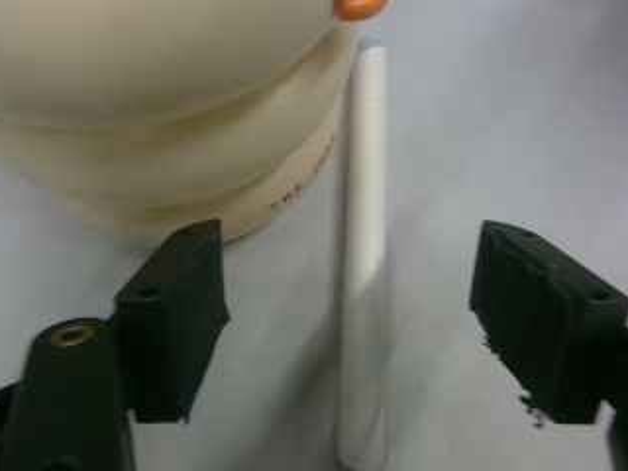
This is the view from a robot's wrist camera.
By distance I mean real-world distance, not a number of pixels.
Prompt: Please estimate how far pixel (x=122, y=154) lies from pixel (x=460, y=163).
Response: 120 mm

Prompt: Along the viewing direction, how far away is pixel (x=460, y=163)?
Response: 158 mm

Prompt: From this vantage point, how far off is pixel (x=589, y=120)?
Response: 169 mm

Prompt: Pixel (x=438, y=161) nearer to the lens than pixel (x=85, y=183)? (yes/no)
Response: No

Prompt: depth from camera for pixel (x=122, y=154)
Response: 80 mm

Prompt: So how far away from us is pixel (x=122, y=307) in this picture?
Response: 67 mm

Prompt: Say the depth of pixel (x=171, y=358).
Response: 69 mm

